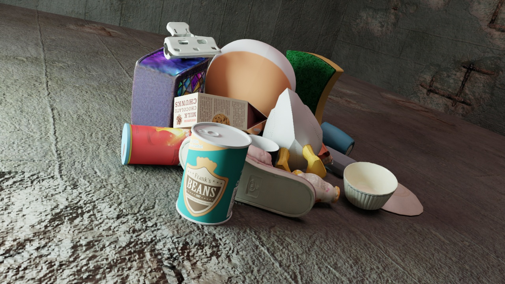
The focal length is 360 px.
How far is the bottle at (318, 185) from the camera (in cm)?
75.3
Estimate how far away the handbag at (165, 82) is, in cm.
93.5
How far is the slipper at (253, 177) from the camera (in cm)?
68.8
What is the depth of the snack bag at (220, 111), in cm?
84.8
